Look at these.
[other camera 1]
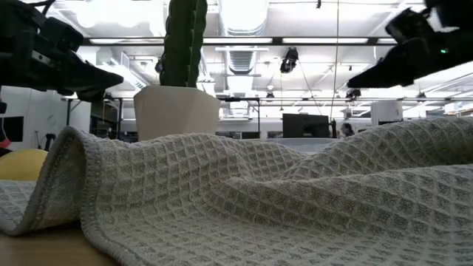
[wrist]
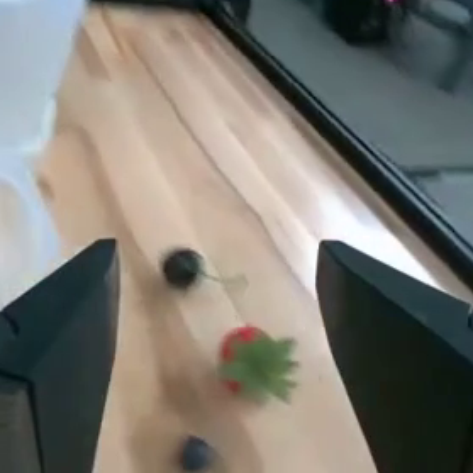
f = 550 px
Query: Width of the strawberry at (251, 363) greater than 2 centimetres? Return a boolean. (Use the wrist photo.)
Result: True
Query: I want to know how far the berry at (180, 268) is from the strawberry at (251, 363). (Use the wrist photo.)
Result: Approximately 7.4 centimetres.
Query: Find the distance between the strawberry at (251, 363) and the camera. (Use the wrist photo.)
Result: Approximately 27.7 centimetres.
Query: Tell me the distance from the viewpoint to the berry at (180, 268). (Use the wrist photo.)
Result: Approximately 32.8 centimetres.
